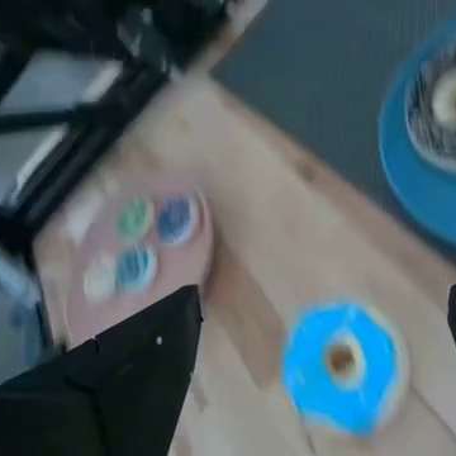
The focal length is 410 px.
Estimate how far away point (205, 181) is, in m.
0.42
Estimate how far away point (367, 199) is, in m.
0.32
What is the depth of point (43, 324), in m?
0.47
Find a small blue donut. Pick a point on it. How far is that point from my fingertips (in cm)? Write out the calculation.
Where the fingertips would meet: at (326, 301), depth: about 10.9 cm
Small blue donut: at (345, 393), depth: about 24.1 cm
Ahead = object depth - fingertip depth = 24.1 - 10.9 = 13.2 cm
Right of the fingertips: about 2.4 cm
Down from the fingertips: about 7.7 cm
Total distance = sqrt(ahead^2 + right^2 + down^2) = sqrt(13.2^2 + 2.4^2 + 7.7^2) = 15.5 cm
